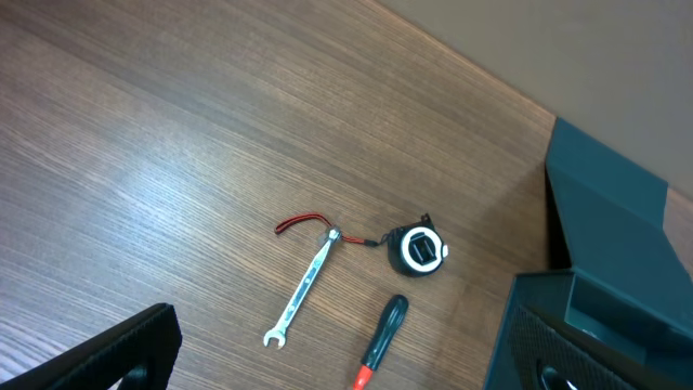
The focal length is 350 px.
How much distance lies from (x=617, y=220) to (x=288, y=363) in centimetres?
44.2

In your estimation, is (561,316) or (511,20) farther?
(511,20)

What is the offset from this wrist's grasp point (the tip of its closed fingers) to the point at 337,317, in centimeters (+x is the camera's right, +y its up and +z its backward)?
(-0.9, -8.8, -25.6)

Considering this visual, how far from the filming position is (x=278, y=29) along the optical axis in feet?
1.387

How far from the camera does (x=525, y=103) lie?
49.0 cm

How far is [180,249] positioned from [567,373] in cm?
33.1

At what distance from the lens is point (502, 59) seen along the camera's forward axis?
1.527 feet

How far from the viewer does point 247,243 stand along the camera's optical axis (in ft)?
1.145

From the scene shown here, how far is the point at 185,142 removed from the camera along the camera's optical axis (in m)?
0.360

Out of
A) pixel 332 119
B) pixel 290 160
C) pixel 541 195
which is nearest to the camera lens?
pixel 290 160

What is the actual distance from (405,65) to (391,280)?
0.893 ft

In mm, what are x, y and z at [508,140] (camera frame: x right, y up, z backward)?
(214, 74, -465)

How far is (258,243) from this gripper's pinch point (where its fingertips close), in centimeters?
27.1

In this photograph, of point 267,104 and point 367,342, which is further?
point 267,104

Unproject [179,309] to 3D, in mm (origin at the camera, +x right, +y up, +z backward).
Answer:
(-153, -103, -319)

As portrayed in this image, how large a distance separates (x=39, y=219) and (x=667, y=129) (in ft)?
2.326

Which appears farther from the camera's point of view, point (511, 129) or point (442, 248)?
point (511, 129)

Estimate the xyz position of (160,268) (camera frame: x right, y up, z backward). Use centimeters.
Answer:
(-17.3, -6.7, -32.4)

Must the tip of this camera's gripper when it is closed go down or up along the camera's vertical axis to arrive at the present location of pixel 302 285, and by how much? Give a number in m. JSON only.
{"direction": "down", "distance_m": 0.054}

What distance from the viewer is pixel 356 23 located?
45.4 cm

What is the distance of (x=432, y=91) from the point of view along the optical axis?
17.90 inches

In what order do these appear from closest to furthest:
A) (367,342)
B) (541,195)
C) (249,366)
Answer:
(249,366) → (367,342) → (541,195)

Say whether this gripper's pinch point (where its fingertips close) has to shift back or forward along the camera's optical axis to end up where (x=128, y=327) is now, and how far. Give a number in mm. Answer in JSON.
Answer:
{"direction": "back", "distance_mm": 19}

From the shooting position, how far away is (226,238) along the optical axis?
345 millimetres

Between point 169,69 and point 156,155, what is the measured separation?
3.90 inches

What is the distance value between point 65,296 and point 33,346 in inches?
1.65

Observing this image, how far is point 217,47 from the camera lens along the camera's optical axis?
15.62 inches
